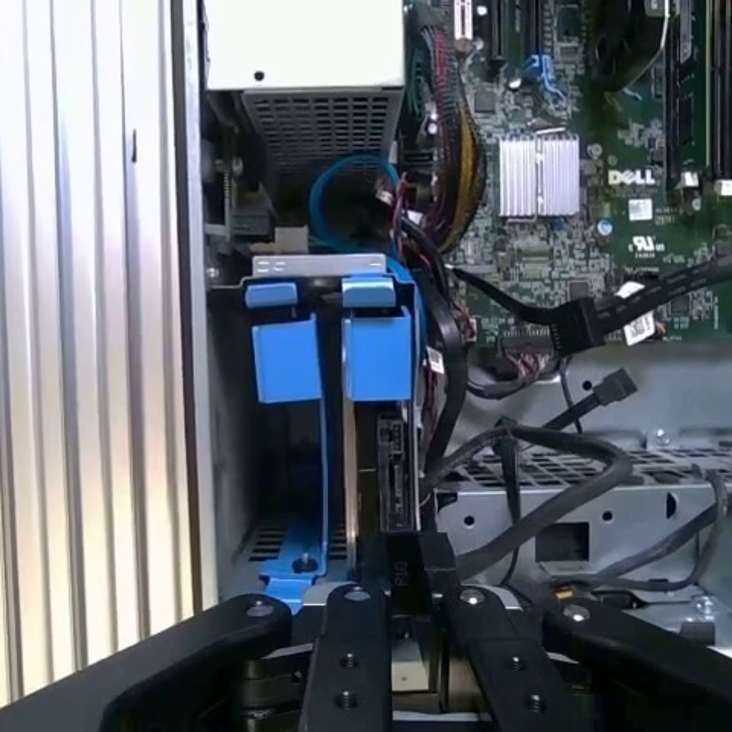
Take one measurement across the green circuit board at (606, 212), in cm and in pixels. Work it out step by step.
Real size ≈ 21.1 cm
Edges: (465, 58), (720, 337)
Apparent size = √((720 − 465)² + (337 − 58)²) = 378 px
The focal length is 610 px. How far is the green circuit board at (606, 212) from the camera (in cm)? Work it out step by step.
Distance = focal length × real size / apparent size = 610 × 21.1 / 378 = 34.1 cm
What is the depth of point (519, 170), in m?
0.323
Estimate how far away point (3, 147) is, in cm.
34.6
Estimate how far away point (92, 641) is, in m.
0.357
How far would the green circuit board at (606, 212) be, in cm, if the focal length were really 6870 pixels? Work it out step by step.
Distance = focal length × real size / apparent size = 6870 × 21.1 / 378 = 383.5 cm
